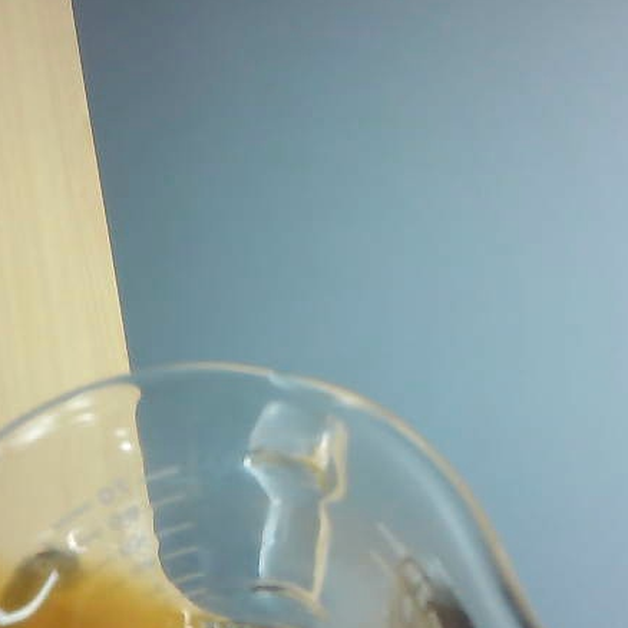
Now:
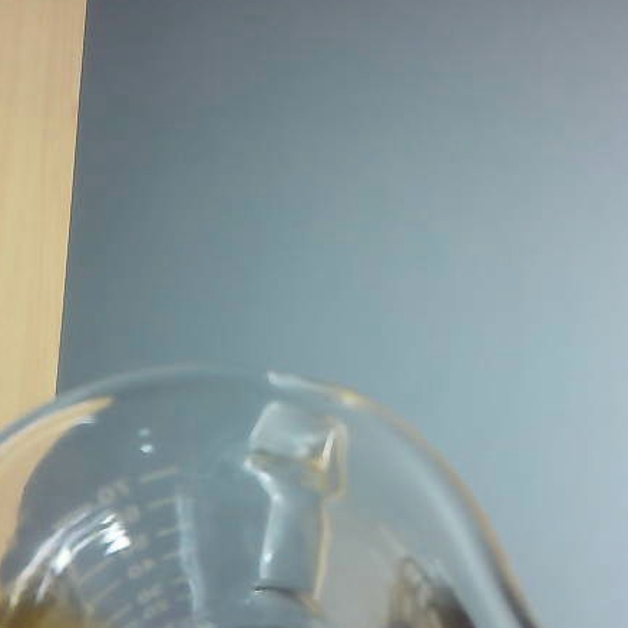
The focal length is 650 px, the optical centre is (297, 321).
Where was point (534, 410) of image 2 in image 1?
[617, 317]
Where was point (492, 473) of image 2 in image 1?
[587, 391]
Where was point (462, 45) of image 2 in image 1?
out of view
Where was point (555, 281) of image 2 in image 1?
[611, 176]
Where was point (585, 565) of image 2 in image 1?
out of view
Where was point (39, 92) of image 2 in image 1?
[48, 118]
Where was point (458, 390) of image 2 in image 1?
[531, 314]
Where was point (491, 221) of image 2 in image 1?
[527, 131]
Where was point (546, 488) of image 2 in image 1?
out of view
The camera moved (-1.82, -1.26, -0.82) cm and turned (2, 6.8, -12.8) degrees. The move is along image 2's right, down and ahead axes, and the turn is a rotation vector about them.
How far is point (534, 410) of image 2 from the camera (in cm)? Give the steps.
Same point in image 1: (617, 317)
Lens distortion: small
With the camera's turn undone = (617, 317) rotated by (-2, -6.8, 12.8) degrees = (518, 399)
Shift in x = 518 - 534 = -16 px
Pixels from centre = 518 - 297 = 221 px
Depth = (focal length · move right - pixels from centre · move ahead) / shift = (650 · (-1.82) - 221 · (-0.82)) / (-16) = (-1183 - (-181.22)) / (-16) = -1001.78 / (-16) = 62.6 cm
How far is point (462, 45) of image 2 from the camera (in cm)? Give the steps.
Same point in image 1: out of view, so can't triangulate
Depth ≈ 60.0 cm
